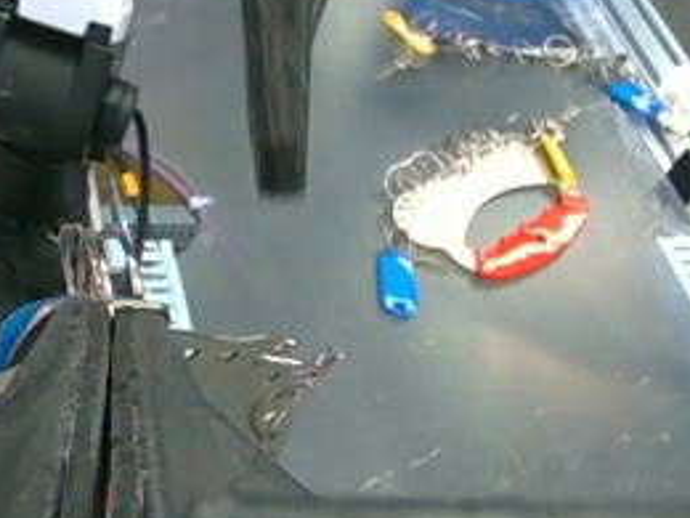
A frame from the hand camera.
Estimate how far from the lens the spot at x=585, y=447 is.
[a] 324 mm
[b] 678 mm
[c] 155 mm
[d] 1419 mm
b
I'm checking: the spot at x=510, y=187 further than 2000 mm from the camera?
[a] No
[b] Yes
a
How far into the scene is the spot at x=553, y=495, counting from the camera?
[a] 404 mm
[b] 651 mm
b
